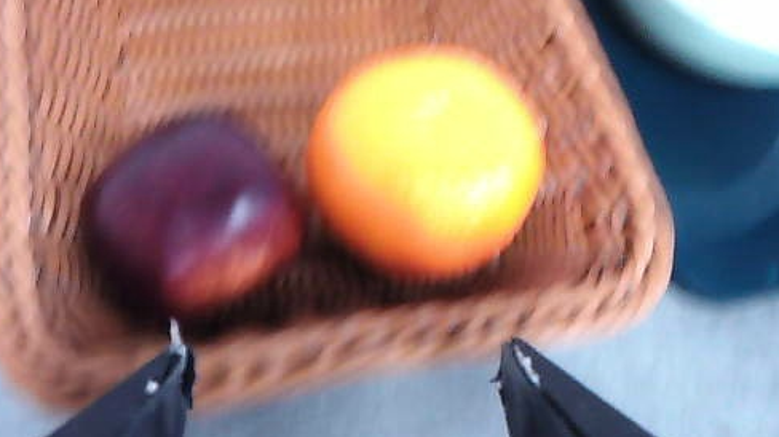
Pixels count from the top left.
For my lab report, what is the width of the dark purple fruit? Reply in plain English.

Best guess: 5.7 centimeters.

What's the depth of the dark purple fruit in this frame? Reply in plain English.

Close to 20.4 centimeters.

